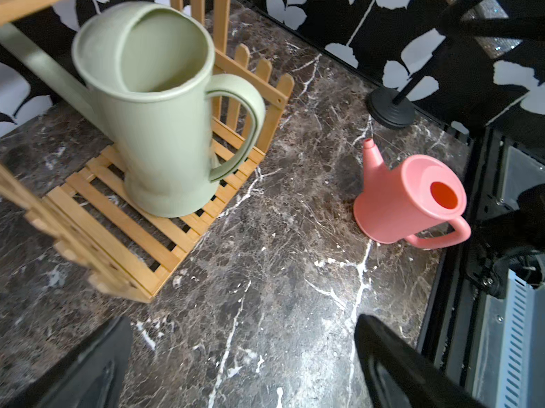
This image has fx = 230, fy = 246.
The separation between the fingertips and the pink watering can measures 31.2 centimeters.
